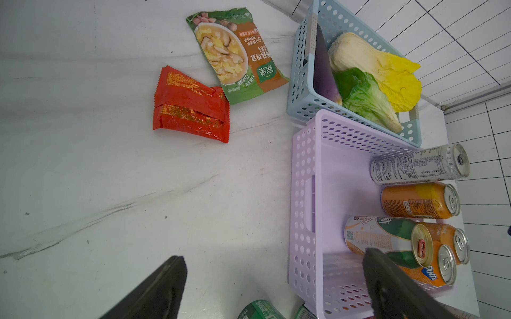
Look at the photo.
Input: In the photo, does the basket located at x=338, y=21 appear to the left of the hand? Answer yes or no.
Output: No.
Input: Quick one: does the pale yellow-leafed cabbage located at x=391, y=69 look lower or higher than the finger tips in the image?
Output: Higher.
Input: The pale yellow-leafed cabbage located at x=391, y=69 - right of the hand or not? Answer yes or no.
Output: Yes.
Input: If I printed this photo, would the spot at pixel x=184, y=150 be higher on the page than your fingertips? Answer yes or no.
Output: Yes.
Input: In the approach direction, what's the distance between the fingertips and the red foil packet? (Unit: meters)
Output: Around 0.177 meters.
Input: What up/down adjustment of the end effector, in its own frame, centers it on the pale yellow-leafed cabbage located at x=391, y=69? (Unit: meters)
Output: 0.078 meters up.
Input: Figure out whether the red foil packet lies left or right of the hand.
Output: Left.
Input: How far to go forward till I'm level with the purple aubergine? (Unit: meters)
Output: Around 0.275 meters.
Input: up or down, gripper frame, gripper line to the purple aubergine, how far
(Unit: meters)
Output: 0.058 meters up.
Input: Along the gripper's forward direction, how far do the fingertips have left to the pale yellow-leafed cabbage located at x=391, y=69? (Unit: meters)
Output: Around 0.334 meters.
